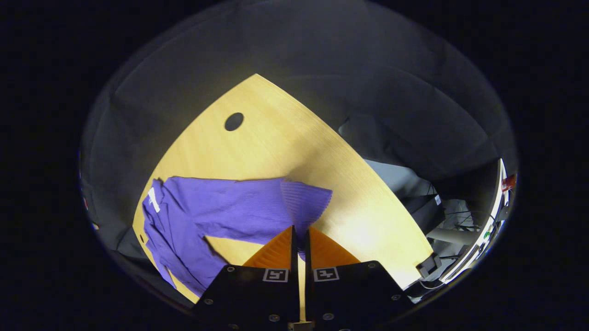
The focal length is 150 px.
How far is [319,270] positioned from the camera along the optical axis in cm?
6.3

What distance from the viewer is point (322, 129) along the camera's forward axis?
259 millimetres

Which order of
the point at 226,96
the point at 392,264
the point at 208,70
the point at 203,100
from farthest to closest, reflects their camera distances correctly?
the point at 226,96 → the point at 203,100 → the point at 208,70 → the point at 392,264

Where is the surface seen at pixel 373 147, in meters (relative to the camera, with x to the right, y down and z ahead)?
(0.472, -0.150, 0.801)

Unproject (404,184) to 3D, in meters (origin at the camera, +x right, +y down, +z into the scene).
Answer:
(0.772, 0.121, 0.846)

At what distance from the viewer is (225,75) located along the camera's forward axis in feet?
0.933

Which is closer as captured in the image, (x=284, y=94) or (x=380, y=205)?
(x=380, y=205)

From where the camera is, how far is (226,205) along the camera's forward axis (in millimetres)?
265

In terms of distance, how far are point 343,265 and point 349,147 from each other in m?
0.212

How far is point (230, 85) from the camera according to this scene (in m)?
0.338

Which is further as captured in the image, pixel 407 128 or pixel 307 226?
pixel 407 128

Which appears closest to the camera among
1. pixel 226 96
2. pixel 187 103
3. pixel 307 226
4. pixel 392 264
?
pixel 307 226

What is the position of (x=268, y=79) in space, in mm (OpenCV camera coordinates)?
(-87, -331, 392)

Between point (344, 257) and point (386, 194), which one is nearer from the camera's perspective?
point (344, 257)

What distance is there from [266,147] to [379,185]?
0.716 feet

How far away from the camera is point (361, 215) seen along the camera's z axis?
0.209 metres

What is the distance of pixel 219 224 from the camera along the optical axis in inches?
10.21

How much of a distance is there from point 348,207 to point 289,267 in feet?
0.560

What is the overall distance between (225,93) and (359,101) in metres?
0.518

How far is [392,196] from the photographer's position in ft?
0.665

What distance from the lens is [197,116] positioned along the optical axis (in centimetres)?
36.0

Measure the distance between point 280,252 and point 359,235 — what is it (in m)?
0.167

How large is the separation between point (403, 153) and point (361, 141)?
0.278 metres
